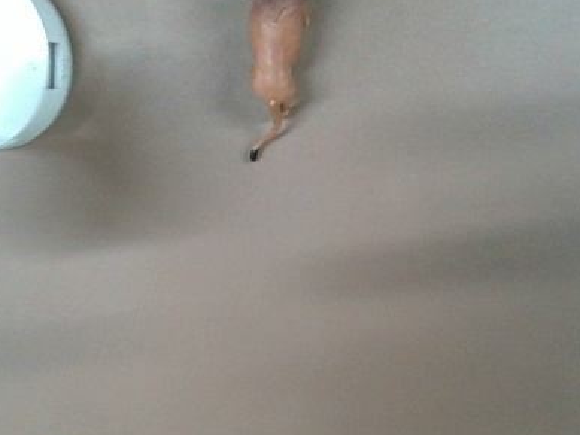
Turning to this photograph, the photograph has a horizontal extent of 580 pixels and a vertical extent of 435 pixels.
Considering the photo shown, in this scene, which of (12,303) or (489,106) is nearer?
(489,106)

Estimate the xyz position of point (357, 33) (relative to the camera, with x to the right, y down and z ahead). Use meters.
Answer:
(0.042, -0.115, 0.373)

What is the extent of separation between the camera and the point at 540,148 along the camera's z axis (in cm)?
38.5

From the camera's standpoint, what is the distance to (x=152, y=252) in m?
0.401

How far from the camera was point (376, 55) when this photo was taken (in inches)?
14.76

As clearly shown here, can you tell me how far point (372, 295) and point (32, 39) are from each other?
270 millimetres

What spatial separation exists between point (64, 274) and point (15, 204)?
5.8 centimetres

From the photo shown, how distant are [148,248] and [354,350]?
0.164 m

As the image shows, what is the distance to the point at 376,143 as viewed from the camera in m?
0.385

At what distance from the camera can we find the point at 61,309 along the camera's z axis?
0.410m

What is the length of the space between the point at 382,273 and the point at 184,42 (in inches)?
7.92

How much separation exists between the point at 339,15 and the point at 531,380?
28.9cm

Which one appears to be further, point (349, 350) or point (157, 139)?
point (349, 350)

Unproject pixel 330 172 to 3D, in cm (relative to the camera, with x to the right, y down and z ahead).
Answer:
(2.7, -3.0, 38.9)

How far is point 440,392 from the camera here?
41.9cm

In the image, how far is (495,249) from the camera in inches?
15.67

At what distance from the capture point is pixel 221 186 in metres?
0.392

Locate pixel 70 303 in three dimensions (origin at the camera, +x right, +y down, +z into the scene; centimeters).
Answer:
(-15.8, 6.2, 40.9)

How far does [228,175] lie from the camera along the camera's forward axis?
390 millimetres

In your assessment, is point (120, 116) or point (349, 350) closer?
point (120, 116)

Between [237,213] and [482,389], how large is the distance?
0.221 metres
